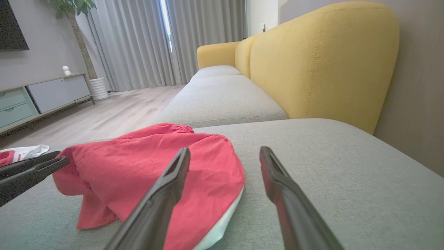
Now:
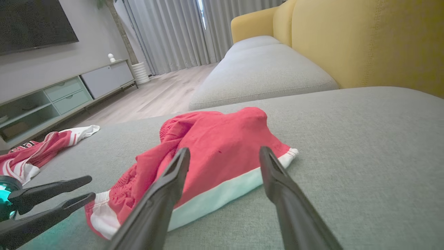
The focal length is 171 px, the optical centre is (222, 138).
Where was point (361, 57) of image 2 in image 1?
[303, 93]
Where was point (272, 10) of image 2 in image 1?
[234, 44]
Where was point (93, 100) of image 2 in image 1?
[39, 114]
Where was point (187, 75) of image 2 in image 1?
[151, 94]
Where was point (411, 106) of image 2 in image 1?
[337, 135]
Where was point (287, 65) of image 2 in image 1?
[246, 95]
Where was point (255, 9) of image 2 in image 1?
[219, 41]
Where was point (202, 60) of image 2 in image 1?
[167, 81]
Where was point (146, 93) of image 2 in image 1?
[103, 110]
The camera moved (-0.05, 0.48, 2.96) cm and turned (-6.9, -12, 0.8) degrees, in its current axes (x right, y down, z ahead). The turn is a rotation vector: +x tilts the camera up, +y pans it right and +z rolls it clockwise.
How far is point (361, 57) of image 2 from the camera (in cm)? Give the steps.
Same point in image 1: (303, 93)
Lens distortion: too large to triangulate
Depth ~ 48.3 cm
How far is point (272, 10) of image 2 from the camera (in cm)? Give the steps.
Same point in image 1: (234, 44)
Lens distortion: small
With the camera's turn undone = (234, 44) rotated by (6.9, 12, -0.8) degrees = (272, 10)
Shift in x = 272 - 272 = 0 px, too small to triangulate
Depth ~ 228.8 cm
